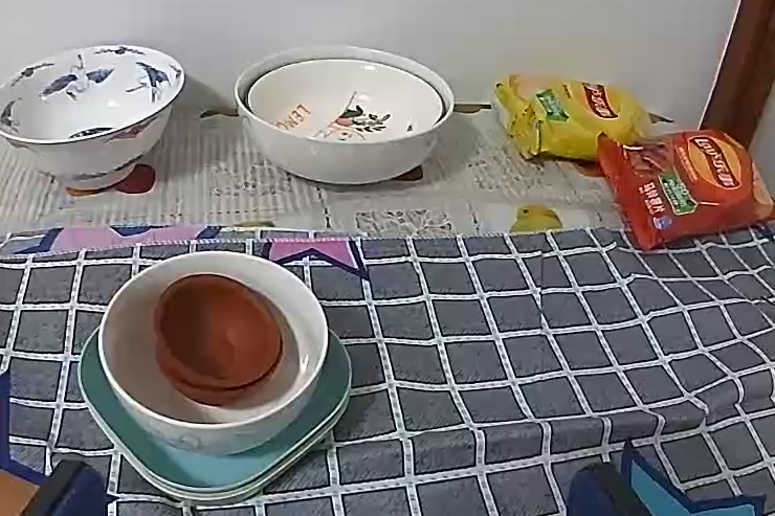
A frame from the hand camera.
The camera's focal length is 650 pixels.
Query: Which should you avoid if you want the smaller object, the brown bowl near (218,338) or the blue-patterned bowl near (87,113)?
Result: the blue-patterned bowl
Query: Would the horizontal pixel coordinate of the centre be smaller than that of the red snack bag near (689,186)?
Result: yes
